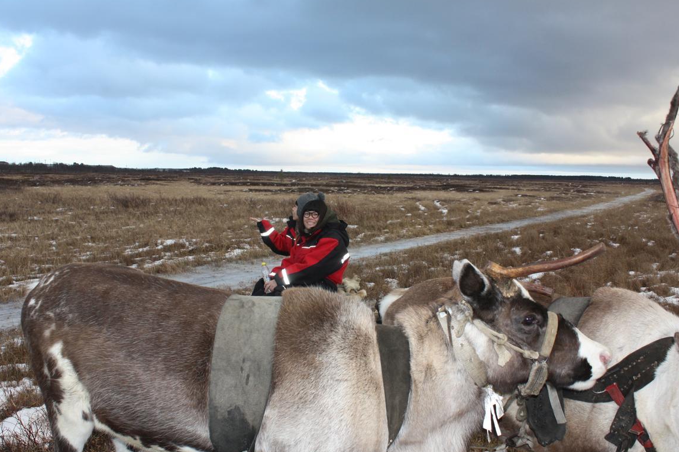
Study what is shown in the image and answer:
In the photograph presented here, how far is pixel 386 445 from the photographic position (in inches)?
102

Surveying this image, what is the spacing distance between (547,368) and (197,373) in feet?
7.75

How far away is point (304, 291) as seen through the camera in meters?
3.05

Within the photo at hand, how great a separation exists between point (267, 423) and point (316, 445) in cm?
34

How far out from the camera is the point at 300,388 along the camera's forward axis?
2531 mm

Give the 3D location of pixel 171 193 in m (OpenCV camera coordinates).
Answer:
(-16.39, -3.19, 40.06)

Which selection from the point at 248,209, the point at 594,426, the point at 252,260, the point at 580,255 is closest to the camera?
the point at 580,255

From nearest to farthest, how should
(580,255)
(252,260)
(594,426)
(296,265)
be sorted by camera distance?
(580,255)
(594,426)
(296,265)
(252,260)

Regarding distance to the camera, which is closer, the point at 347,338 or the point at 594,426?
the point at 347,338

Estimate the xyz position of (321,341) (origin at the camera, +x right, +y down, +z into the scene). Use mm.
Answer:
(-117, 739, 2658)

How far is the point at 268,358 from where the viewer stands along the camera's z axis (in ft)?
8.64

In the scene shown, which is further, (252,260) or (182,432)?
(252,260)

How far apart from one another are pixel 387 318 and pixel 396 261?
998 centimetres

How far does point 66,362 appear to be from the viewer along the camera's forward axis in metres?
2.76

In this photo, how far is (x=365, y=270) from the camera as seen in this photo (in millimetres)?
11852

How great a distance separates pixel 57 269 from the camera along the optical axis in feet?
10.4

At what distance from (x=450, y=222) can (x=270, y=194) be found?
25.6 metres

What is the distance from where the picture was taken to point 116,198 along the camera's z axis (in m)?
30.2

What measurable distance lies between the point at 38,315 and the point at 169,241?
44.7 ft

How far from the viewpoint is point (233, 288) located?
1006cm

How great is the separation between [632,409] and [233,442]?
282 centimetres

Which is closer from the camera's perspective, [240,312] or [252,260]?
[240,312]

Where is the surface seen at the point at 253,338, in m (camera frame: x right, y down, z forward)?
(-0.56, 0.73, 2.67)
